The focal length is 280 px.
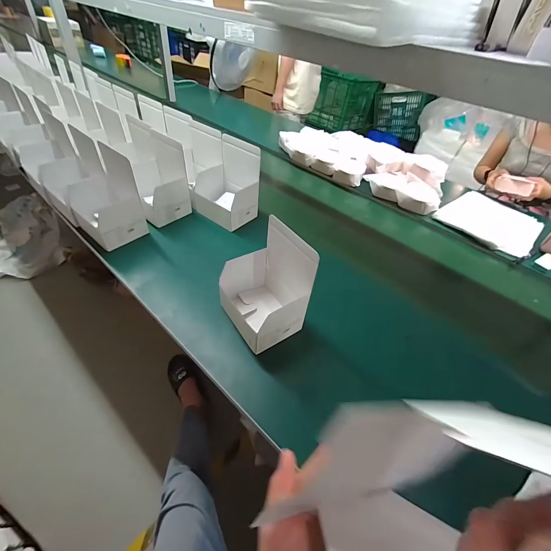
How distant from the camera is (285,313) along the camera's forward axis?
506mm

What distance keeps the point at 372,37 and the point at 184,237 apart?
0.583m

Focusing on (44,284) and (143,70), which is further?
(143,70)

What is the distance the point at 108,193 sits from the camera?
0.755 meters

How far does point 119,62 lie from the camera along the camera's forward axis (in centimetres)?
205.6

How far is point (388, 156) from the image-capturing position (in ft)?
3.677

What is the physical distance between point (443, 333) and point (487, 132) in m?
2.065

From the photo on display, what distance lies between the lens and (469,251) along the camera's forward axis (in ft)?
3.036

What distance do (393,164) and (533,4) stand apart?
580 millimetres

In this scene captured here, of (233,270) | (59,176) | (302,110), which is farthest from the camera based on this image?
(302,110)

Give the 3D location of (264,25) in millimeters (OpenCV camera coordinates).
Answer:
(-23, -510, 575)

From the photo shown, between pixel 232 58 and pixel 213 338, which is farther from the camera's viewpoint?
pixel 232 58

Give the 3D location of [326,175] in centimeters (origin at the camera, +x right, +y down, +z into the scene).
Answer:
(20.5, -40.0, 112.6)

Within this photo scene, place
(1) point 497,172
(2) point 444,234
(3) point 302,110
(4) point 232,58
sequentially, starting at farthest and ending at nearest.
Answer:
(3) point 302,110, (4) point 232,58, (1) point 497,172, (2) point 444,234

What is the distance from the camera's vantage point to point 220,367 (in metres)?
0.529

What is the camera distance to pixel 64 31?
1.135m

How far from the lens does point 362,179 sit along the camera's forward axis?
3.518 feet

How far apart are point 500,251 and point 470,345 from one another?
0.403m

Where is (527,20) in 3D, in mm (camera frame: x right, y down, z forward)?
(454, -459, 507)

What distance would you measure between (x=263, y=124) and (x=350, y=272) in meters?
1.608

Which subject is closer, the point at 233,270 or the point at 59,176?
the point at 233,270

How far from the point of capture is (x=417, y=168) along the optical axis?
3.452 feet

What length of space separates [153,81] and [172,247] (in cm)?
219.8
